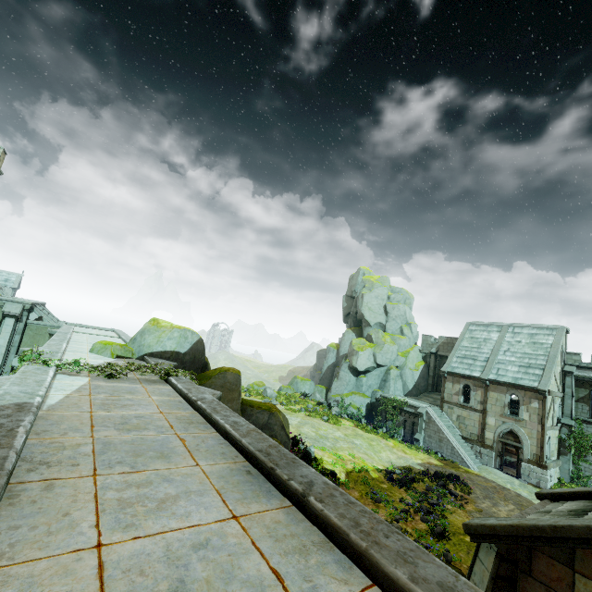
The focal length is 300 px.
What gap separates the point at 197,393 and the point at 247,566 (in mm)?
5624

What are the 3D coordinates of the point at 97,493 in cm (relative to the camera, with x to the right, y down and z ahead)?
(-221, 220, 329)

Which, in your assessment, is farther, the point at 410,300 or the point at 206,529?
the point at 410,300

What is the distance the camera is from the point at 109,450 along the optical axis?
4348 mm

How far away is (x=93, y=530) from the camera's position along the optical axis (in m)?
2.74

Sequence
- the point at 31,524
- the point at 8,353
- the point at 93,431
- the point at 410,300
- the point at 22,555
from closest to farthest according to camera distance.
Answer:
the point at 22,555
the point at 31,524
the point at 93,431
the point at 8,353
the point at 410,300

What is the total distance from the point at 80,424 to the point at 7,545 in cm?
300

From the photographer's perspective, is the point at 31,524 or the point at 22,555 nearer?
the point at 22,555

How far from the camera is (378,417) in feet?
109

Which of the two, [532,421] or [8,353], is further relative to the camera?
[532,421]

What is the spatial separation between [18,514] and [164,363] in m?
8.24

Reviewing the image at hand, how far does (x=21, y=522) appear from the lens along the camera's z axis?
2688 mm

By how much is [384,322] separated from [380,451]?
61.7 ft

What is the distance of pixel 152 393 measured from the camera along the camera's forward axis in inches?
312

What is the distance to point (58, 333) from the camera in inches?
625

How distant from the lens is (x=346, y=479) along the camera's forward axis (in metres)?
17.6

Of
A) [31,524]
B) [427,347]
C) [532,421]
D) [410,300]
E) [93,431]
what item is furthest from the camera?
[410,300]

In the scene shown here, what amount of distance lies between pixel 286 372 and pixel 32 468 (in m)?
76.3

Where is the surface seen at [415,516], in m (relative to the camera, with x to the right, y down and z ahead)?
(6.33, 11.66, 15.65)

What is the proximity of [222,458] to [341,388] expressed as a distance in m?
33.5

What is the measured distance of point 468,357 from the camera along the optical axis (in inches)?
1200

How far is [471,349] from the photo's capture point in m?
31.1

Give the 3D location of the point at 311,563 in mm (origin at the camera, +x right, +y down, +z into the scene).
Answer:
(145, 2541, 2809)
